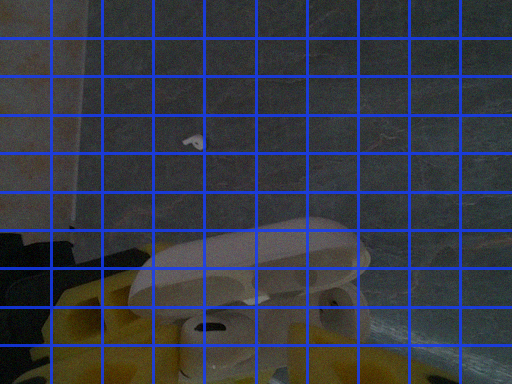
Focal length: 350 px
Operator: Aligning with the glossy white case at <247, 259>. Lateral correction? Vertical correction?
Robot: Right: 3 mm / up: 28 mm.
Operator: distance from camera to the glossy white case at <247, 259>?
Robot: 78 mm.
